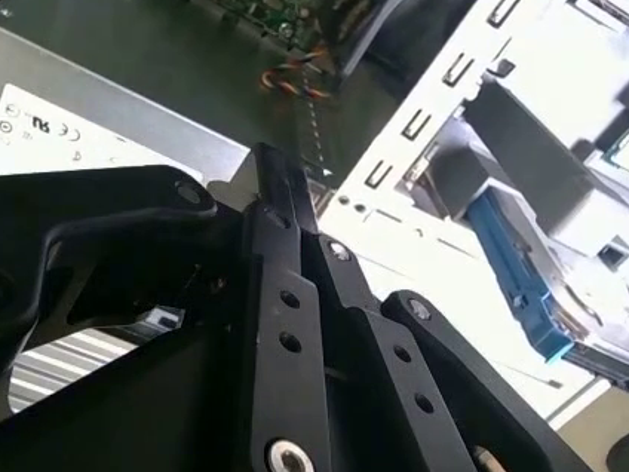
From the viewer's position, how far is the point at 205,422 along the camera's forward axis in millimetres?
73

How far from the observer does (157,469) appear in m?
0.064

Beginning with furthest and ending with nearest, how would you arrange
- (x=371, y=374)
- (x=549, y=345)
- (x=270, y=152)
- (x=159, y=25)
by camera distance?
(x=549, y=345) > (x=159, y=25) > (x=270, y=152) > (x=371, y=374)

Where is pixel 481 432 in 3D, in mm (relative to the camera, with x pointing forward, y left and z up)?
(99, -26, -31)

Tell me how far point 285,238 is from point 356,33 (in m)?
0.117

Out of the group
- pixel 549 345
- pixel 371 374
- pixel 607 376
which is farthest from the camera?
pixel 607 376

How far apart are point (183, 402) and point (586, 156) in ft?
1.287

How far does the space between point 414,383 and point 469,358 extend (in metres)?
0.024

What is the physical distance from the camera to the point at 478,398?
0.102 meters

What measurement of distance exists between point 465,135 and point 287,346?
1.091ft

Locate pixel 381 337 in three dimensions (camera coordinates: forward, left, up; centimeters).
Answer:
(9.6, -1.0, -1.6)

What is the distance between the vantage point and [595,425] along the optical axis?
1955 mm

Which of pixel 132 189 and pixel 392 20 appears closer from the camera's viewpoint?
pixel 132 189

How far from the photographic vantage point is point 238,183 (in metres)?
0.146

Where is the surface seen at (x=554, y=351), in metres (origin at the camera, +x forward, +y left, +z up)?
(0.283, -0.108, -0.052)

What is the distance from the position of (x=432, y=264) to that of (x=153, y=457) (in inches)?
16.10

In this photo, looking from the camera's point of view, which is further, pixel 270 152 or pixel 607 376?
pixel 607 376

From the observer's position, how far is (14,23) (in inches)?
7.50

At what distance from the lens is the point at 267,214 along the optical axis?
0.118m

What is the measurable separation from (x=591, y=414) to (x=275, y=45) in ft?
6.305

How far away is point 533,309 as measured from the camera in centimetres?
30.2

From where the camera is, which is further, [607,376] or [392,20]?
[607,376]

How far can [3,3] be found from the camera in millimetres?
196
